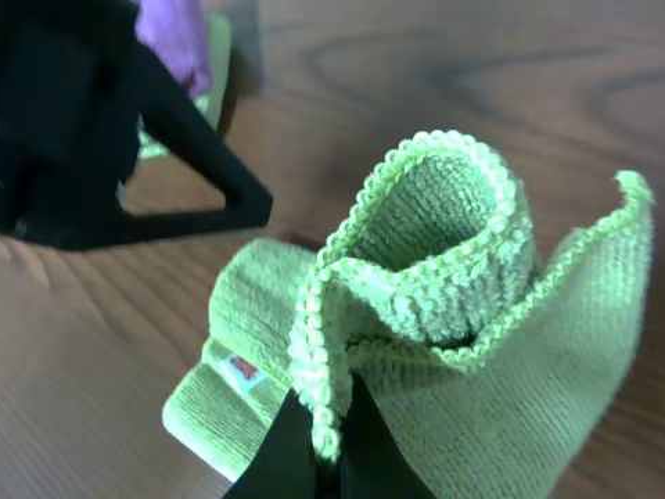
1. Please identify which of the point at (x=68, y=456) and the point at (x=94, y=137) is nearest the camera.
Comparing the point at (x=68, y=456) and the point at (x=94, y=137), the smaller distance from the camera belongs to the point at (x=94, y=137).
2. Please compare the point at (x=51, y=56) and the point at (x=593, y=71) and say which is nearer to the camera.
Of the point at (x=51, y=56) and the point at (x=593, y=71), the lower depth value goes to the point at (x=51, y=56).
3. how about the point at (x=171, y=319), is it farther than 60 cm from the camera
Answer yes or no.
No.
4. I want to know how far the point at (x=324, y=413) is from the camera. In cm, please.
The distance from the camera to the point at (x=324, y=413) is 7.4 cm.
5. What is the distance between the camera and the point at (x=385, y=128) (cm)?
In camera coordinates, the point at (x=385, y=128) has a depth of 29.9 cm.
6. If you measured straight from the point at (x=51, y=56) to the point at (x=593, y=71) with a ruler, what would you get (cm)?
A string stretched from the point at (x=51, y=56) to the point at (x=593, y=71) would measure 28.4 cm.
